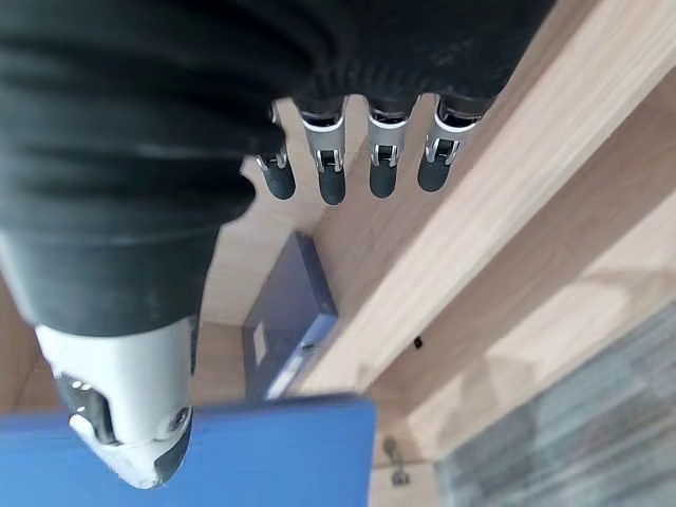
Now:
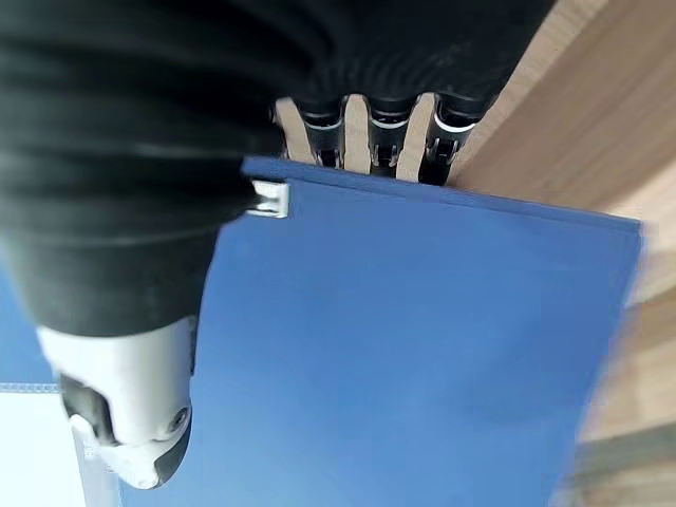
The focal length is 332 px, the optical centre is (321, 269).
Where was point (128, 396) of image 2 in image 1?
on the gripper
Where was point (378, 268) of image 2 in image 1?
hidden
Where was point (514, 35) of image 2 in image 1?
on the gripper
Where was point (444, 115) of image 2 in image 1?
on the gripper
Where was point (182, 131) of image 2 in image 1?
on the gripper
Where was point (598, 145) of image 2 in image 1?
[396, 196]
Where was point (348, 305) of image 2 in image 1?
hidden
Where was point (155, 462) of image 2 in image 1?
on the gripper
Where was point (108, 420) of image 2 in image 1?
on the gripper
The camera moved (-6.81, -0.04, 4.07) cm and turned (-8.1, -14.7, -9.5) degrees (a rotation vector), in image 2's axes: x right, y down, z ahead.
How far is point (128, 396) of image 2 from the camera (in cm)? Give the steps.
Same point in image 1: it moves with the camera, so can't triangulate
Estimated depth ≈ 6.9 cm
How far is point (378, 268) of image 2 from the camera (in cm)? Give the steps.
Same point in image 1: hidden, so can't triangulate
Estimated depth ≈ 11.0 cm
